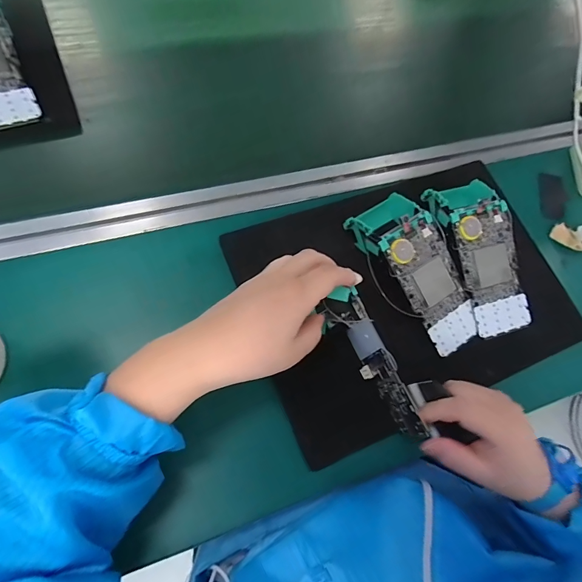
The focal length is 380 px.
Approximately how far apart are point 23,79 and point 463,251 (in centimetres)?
51.2

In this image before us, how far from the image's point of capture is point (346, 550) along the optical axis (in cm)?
22.8

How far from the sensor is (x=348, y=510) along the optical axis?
259 mm

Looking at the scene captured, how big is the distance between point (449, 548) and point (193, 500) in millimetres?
212

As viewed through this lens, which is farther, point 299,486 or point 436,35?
point 436,35

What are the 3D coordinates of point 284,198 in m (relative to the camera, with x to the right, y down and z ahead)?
(-0.007, -0.110, 0.462)

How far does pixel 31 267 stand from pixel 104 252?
0.064 m

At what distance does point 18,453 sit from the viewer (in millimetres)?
217

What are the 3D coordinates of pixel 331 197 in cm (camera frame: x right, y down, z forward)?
(4.8, -10.8, 44.7)

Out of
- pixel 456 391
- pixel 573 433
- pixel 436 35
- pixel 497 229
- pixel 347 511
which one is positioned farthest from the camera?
pixel 573 433

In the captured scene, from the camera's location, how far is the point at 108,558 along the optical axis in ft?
0.832

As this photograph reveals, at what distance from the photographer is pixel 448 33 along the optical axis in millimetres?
802

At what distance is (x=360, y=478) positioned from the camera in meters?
0.324

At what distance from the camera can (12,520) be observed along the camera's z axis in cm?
21.2

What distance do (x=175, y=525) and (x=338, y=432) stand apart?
0.176 meters

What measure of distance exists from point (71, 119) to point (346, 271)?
1.233ft

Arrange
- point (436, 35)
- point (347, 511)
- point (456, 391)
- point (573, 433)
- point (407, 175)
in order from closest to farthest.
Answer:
point (347, 511) < point (456, 391) < point (407, 175) < point (436, 35) < point (573, 433)

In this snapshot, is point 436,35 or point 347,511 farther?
point 436,35

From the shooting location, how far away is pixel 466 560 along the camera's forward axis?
25.8cm

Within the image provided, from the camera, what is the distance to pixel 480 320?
1.294 feet

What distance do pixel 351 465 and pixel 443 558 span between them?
96mm

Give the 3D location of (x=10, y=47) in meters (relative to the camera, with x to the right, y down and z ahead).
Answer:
(-0.307, -0.266, 0.436)
